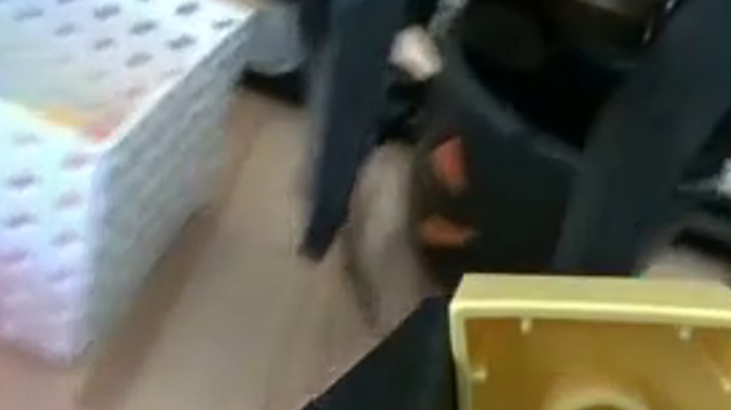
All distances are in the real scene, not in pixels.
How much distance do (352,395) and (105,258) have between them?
0.332m

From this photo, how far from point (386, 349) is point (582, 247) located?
6.1cm

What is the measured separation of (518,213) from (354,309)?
0.359ft

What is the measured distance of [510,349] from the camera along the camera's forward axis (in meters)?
0.088

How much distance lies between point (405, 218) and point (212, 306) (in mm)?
123

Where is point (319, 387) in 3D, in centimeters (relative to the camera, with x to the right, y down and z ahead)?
(-2.0, 8.9, 43.6)

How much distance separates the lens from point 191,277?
0.470 m

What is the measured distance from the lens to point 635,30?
176 mm

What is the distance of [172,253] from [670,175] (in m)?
0.376

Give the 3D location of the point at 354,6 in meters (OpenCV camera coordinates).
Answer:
(-0.001, -0.031, 0.139)

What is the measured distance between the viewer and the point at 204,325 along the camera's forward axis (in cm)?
44.8

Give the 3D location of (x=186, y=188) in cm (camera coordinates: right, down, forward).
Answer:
(-8.9, -0.9, 46.7)

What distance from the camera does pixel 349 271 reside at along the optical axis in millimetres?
505

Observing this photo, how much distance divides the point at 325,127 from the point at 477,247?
336mm

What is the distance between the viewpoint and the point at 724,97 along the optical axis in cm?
14.5

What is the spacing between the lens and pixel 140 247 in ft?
1.415

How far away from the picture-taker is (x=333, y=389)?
8.0 cm

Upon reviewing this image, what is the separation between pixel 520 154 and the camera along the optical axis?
413 millimetres
